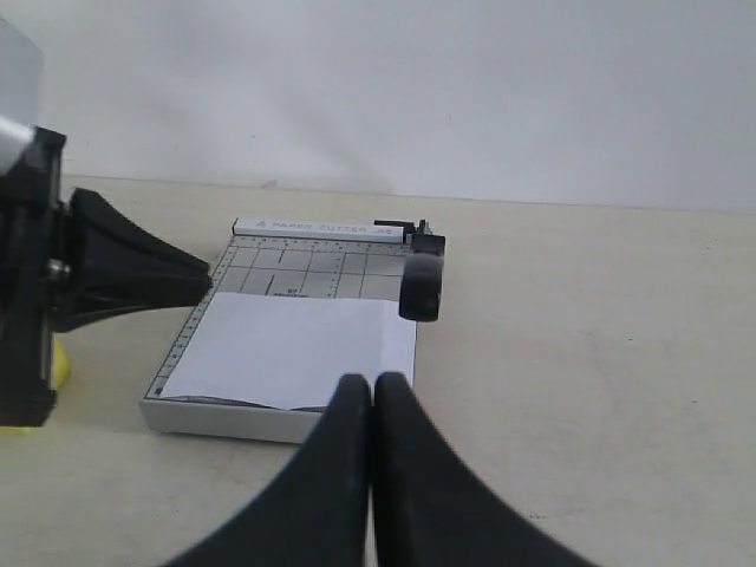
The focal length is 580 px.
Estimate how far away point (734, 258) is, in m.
0.591
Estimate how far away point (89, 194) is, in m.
0.279
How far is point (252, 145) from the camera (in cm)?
69.3
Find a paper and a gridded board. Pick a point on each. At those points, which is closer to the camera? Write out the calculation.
Paper: pixel (268, 351), depth ≈ 43.7 cm
Gridded board: pixel (258, 265), depth ≈ 52.8 cm
Comparison: 43.7 < 52.8
Answer: paper
